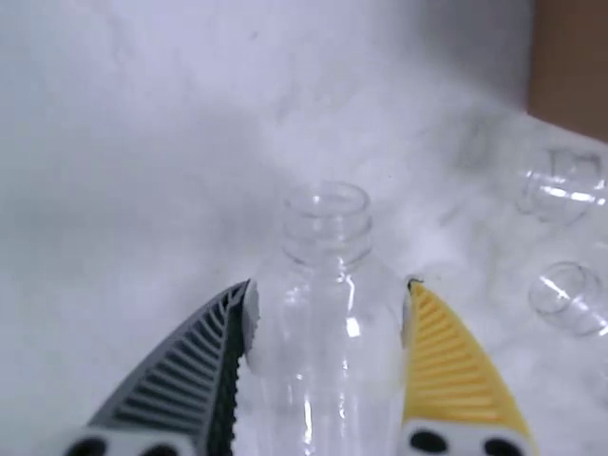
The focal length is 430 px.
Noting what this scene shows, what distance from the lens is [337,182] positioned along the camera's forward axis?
0.13 metres

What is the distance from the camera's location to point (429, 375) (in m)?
0.09

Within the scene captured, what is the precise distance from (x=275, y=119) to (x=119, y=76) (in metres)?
0.04

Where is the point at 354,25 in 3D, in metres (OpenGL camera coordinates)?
(0.016, 0.054, -0.116)

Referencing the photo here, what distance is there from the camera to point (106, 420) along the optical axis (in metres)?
0.08

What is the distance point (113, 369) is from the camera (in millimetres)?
165

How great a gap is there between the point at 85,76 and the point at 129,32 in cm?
1.8

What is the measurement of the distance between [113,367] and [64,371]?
2.0 cm

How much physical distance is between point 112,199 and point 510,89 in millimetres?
124

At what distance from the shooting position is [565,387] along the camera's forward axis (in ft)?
0.54

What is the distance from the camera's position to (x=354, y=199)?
0.14 meters

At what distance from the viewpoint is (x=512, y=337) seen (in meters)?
0.16

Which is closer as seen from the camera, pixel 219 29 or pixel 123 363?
pixel 219 29

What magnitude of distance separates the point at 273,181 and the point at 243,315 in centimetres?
4.3

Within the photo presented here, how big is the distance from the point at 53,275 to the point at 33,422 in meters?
0.07

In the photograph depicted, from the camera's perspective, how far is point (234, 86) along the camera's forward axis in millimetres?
123

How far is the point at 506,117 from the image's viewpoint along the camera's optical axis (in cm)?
12.6

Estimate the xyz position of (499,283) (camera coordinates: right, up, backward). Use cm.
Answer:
(7.0, -2.0, -14.8)

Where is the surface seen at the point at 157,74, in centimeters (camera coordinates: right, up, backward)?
(-3.9, 4.2, -12.1)
